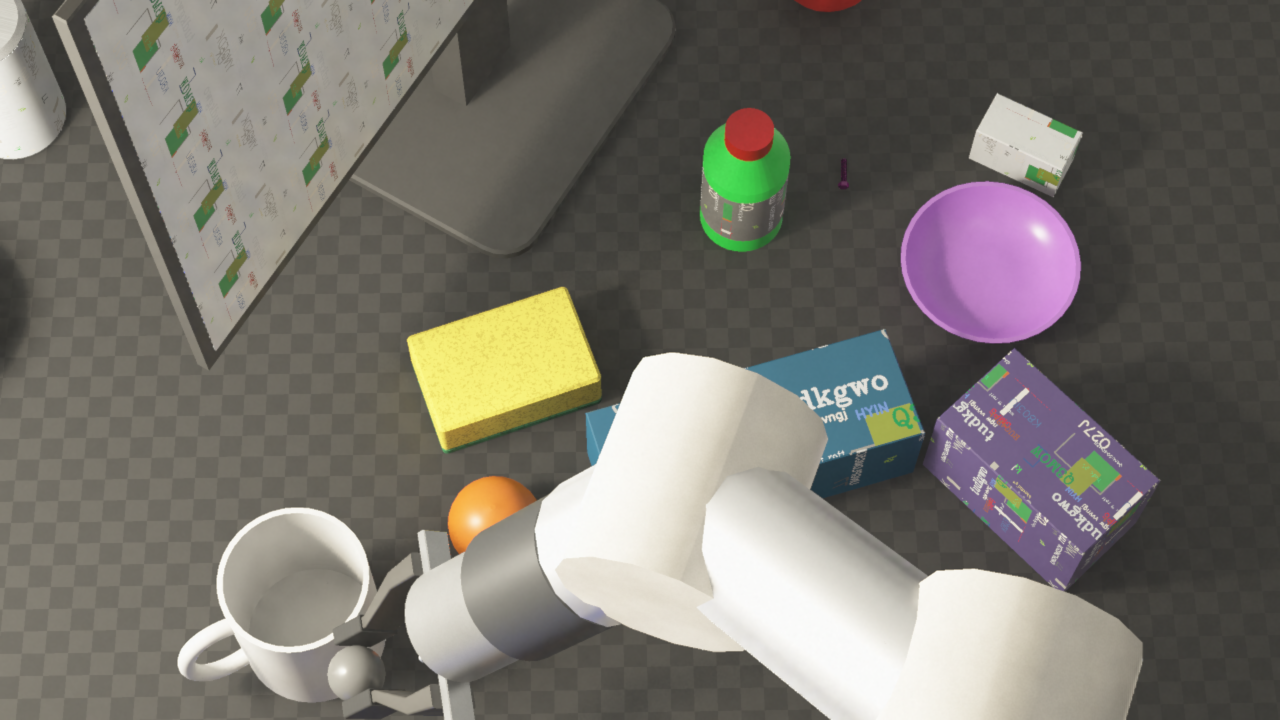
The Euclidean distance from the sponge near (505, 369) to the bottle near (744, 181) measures 0.19 m.
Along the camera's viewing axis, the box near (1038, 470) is 1.38 m out.
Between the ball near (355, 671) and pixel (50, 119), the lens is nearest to the ball near (355, 671).
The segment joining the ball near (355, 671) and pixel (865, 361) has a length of 0.37 m.
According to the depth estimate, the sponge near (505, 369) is 1.45 m from the camera.
